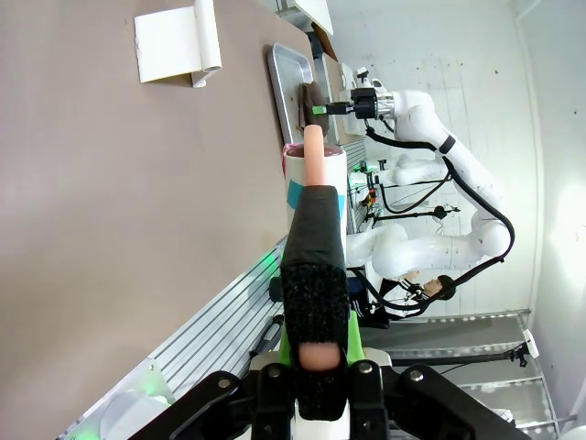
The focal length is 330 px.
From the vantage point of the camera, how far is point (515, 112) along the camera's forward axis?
9.691 ft

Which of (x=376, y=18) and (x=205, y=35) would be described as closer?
(x=205, y=35)

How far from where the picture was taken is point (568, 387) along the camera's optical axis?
2145 mm

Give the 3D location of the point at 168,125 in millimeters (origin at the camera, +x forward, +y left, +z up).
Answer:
(427, 186, 160)

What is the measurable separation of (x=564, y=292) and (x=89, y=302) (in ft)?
12.087

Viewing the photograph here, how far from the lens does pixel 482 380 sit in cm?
277.3

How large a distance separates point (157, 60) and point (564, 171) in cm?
353.6

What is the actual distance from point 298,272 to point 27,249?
0.959 ft

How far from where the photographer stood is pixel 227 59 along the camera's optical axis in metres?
0.565

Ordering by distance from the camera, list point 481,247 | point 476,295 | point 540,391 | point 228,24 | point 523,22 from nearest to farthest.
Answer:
point 228,24, point 481,247, point 540,391, point 523,22, point 476,295

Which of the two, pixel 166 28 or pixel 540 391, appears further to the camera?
pixel 540 391

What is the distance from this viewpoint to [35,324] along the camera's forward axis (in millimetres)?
234

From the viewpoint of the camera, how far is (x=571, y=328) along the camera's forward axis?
7.571ft

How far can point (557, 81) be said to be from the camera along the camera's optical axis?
7.404 feet

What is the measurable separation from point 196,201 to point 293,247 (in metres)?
0.420

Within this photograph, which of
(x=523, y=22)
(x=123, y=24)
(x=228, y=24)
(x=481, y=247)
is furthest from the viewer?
(x=523, y=22)

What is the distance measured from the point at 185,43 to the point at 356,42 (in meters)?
3.613

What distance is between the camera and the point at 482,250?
854 millimetres

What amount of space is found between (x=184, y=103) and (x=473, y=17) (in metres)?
3.869

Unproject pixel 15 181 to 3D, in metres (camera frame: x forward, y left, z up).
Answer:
(0.221, 0.263, 0.053)

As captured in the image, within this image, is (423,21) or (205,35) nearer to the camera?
(205,35)

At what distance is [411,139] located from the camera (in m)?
0.844

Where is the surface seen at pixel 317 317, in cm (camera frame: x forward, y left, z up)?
(9.5, -0.5, -2.3)
